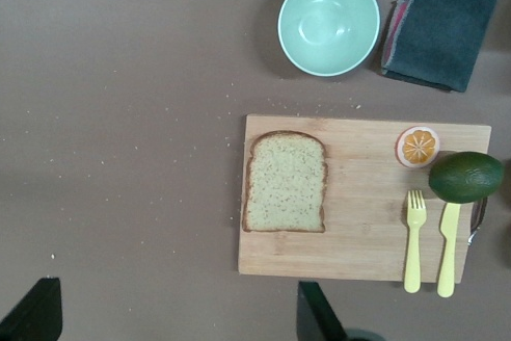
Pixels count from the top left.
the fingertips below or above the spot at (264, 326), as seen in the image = Above
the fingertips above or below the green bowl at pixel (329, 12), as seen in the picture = Below
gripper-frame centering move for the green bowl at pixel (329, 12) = Right: 16.6 cm / up: 18.4 cm
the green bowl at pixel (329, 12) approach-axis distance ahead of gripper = 36.4 cm
